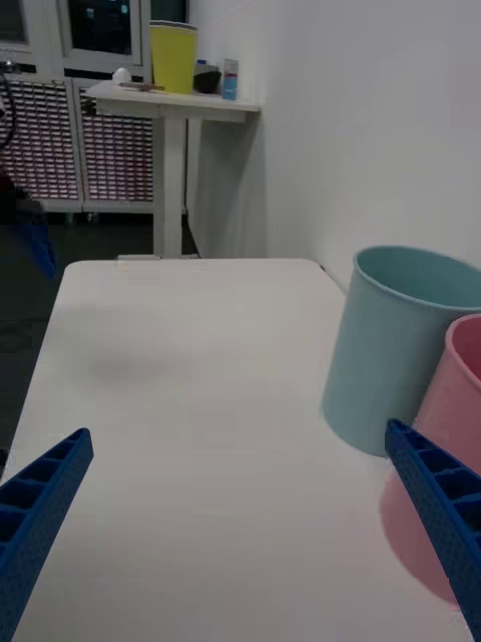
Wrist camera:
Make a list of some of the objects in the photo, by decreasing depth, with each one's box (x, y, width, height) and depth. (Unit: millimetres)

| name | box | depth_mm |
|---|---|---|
| black object | [68, 0, 64, 56] | 3280 |
| black object | [193, 70, 28, 24] | 1913 |
| white round object | [112, 67, 20, 17] | 1713 |
| yellow bin | [150, 21, 47, 73] | 1601 |
| light blue plastic bin | [322, 246, 159, 210] | 387 |
| pink plastic bin | [381, 314, 100, 290] | 300 |

